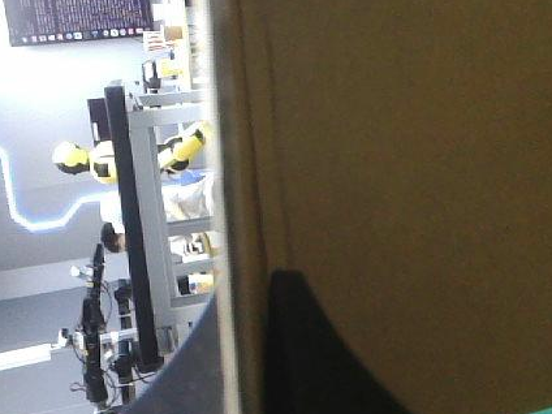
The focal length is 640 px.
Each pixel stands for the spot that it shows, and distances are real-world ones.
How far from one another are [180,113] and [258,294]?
1612 mm

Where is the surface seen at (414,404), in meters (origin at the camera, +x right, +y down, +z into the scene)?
(0.034, 0.049, 0.167)

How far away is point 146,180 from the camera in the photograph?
1.521 m

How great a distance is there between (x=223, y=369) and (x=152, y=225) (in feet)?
4.864

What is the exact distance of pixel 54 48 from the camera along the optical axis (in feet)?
14.201

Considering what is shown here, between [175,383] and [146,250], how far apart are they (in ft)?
4.893

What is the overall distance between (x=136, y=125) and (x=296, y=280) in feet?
4.726

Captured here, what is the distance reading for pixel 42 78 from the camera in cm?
436.7

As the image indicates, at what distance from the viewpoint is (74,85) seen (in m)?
4.401

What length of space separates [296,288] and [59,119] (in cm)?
463.7

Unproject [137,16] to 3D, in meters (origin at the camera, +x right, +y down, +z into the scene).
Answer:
(-0.959, -1.320, 4.347)

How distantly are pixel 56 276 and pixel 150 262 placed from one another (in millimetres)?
3418

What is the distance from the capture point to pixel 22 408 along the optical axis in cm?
374.9

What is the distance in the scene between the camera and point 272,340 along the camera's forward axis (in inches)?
3.96

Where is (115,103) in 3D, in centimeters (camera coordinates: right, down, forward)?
(-37.0, -23.8, 146.0)

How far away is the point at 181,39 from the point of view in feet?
9.927

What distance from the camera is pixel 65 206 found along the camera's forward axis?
4.600 meters

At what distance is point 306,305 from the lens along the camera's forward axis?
0.103 m
